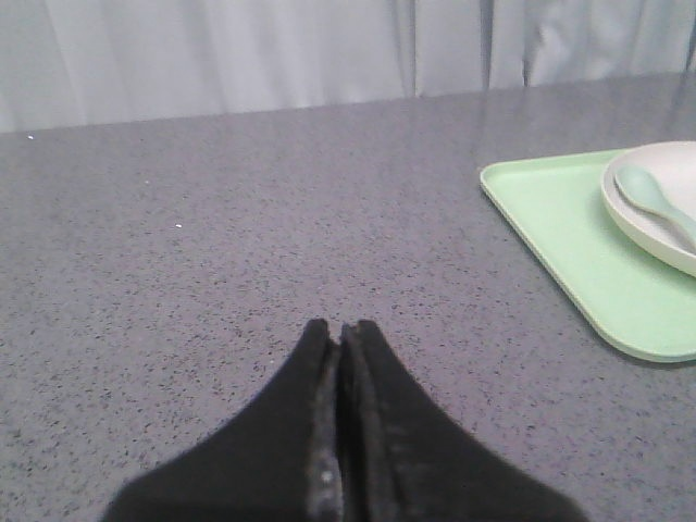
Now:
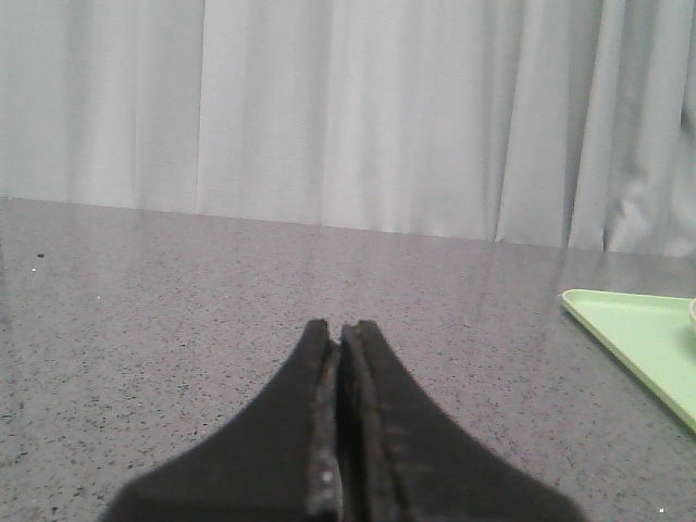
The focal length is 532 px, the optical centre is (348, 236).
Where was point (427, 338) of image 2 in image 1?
[350, 265]
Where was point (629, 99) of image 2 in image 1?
out of view
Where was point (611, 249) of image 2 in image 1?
[533, 83]
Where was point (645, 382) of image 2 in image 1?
[556, 279]
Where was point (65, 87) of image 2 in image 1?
out of view
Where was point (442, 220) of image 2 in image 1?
[356, 82]
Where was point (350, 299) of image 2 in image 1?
[268, 224]
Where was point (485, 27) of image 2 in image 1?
out of view
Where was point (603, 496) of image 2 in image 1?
[515, 434]
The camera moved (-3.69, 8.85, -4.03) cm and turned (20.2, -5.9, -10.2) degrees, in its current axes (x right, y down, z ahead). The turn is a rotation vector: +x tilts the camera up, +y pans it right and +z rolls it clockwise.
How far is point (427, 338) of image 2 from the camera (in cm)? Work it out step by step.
Same point in image 1: (350, 265)
Lens distortion: small
Corrected for the turn = (350, 265) rotated by (-20.2, 5.9, 10.2) degrees = (384, 470)
Shift in y = 470 - 338 = 132 px
Pixels from centre = 470 - 236 = 234 px
Depth = (focal length * move down - pixels from centre * move ahead) / shift = (532 * 8.85 - 234 * (-4.03)) / 132 = (4708.2 - (-943.02)) / 132 = 5651.22 / 132 = 42.8 cm
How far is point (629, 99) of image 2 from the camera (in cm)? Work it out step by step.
Same point in image 1: out of view, so can't triangulate
Estimated depth: about 75.9 cm
